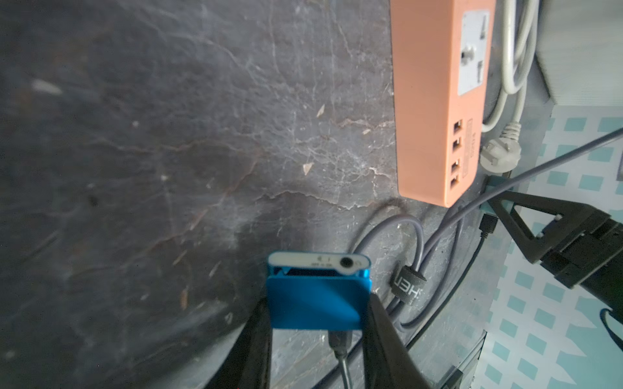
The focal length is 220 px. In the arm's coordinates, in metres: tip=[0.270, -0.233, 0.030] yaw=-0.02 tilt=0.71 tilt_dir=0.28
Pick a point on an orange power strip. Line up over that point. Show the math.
Orange power strip: pixel (440, 31)
Spot straight below the gripper: (314, 311)
Error right in the image ≈ 0.067 m
Error up in the image ≈ 0.111 m
Image right, in the arm's axes = (cos(yaw), sin(yaw)) = (cos(-0.02), sin(-0.02)) = (1.000, -0.020)
Image up, in the arm's axes = (-sin(yaw), cos(yaw)) = (0.020, 1.000)
Move = error right * image right + error up * image up = 0.067 * (1.000, -0.020) + 0.111 * (0.020, 1.000) = (0.069, 0.110) m
Target = tip + move = (0.270, -0.233) + (0.069, 0.110) = (0.339, -0.123) m
Distance to move = sqrt(0.069^2 + 0.110^2) = 0.130 m
Lined up to begin with (within 0.02 m)? 0.130 >= 0.02, so no
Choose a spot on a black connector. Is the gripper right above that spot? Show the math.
Black connector: pixel (490, 220)
Spot straight below the gripper: (314, 311)
Error right in the image ≈ 0.287 m
Error up in the image ≈ -0.038 m (measured parallel to the ground, though from here the point appears above the landing spot)
Image right, in the arm's axes = (cos(yaw), sin(yaw)) = (cos(-0.02), sin(-0.02)) = (1.000, -0.020)
Image up, in the arm's axes = (-sin(yaw), cos(yaw)) = (0.020, 1.000)
Move = error right * image right + error up * image up = 0.287 * (1.000, -0.020) + (-0.038) * (0.020, 1.000) = (0.286, -0.044) m
Target = tip + move = (0.270, -0.233) + (0.286, -0.044) = (0.556, -0.277) m
Distance to move = sqrt(0.286^2 + (-0.044)^2) = 0.289 m
Lined up (within 0.02 m)? 0.289 >= 0.02, so no
